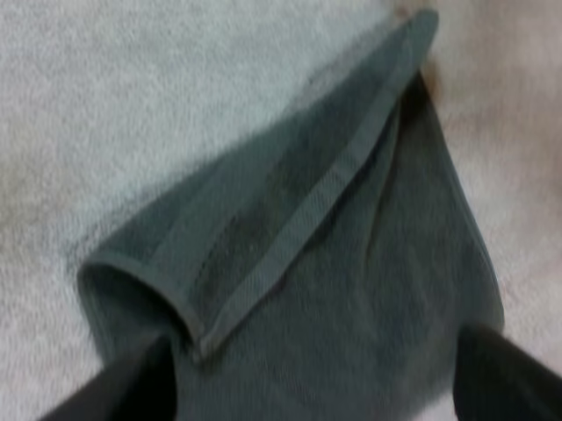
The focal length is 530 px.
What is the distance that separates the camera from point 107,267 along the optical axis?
259mm

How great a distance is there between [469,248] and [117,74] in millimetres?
285

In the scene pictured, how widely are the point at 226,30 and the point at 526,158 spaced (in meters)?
0.30

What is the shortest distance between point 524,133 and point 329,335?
0.895 ft

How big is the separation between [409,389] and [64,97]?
0.28 m

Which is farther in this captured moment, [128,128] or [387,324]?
[387,324]

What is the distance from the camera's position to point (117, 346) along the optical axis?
0.26m

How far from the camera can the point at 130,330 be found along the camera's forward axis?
0.27 m

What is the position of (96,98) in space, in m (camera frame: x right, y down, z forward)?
(-0.096, -0.059, 0.262)

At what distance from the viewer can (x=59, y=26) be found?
0.25 meters

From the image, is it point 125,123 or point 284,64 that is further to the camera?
point 284,64

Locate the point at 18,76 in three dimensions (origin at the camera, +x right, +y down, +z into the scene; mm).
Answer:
(-124, -65, 243)

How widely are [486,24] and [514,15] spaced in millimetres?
45

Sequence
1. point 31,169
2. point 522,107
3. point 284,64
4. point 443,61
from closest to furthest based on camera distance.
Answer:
point 31,169
point 284,64
point 443,61
point 522,107

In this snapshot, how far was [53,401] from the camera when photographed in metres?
0.25

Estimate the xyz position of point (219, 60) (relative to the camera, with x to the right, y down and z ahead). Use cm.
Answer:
(-4.1, -9.0, 30.3)

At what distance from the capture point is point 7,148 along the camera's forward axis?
0.784ft

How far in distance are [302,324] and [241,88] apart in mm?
145

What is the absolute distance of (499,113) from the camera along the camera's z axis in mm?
455

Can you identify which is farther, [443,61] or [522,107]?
[522,107]

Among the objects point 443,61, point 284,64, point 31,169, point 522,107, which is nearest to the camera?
point 31,169

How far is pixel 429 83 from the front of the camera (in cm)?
40.5

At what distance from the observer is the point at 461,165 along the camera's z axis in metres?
0.42
